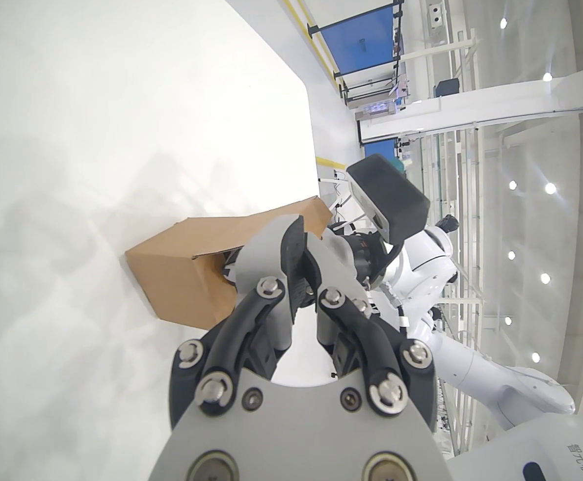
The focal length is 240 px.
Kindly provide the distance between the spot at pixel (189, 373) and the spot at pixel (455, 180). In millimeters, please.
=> ~6741 mm.
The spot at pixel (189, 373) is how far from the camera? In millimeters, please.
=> ~69 mm.
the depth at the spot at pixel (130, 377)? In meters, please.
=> ~0.219 m.
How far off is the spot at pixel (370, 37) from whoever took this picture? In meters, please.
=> ~2.850 m.
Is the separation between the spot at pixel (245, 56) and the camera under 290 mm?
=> Nope.
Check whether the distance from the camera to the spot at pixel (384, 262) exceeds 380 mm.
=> Nope.
